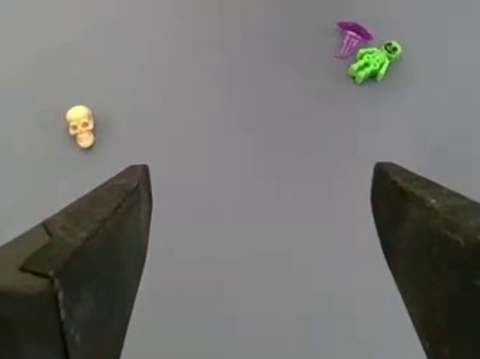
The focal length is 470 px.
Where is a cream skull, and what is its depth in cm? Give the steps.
Location: (79, 126)
Edge pixels: (79, 105), (82, 149)
Span in pixels = √((82 - 79)² + (149 - 105)²) = 44 px
Actual span ≈ 2.5 cm
Depth = focal length × actual span / span in pixels = 470 × 2.5 / 44 = 26.7 cm
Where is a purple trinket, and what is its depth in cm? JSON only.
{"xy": [351, 36], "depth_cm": 29.0}
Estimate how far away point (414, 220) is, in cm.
8.7
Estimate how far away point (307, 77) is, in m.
0.282
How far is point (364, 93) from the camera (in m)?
0.277
